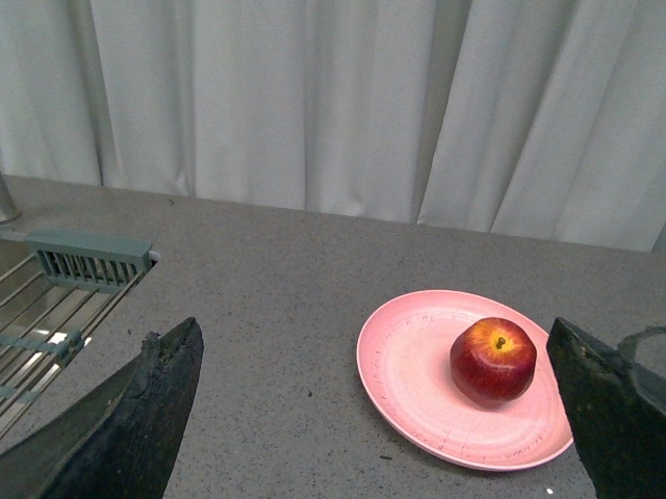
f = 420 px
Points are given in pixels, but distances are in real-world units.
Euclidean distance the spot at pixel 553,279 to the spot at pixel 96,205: 76.6 cm.
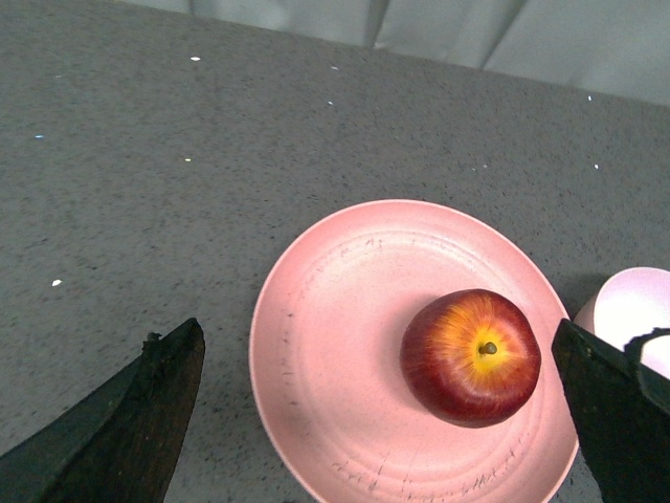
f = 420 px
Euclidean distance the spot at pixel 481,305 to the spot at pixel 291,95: 27.7 cm.
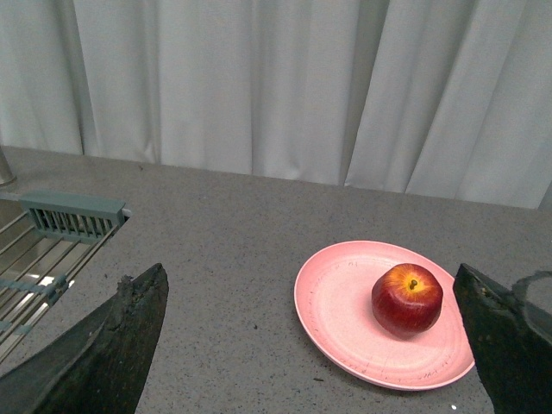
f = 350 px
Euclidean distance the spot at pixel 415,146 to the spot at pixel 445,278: 29.7 cm.
